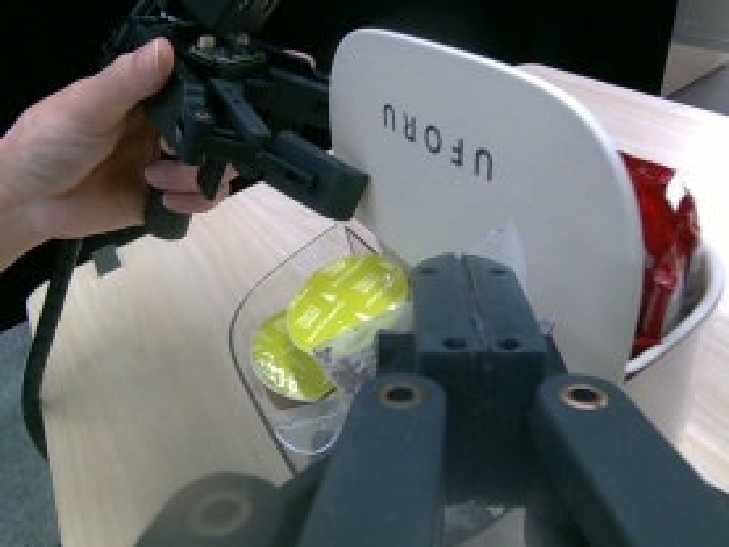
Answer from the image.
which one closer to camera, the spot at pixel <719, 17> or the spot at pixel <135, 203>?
The spot at pixel <135, 203>
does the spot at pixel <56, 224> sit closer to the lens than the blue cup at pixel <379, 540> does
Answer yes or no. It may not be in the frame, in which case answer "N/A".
N/A
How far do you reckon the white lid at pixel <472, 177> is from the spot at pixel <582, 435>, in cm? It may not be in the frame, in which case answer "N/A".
Roughly 12.0 cm
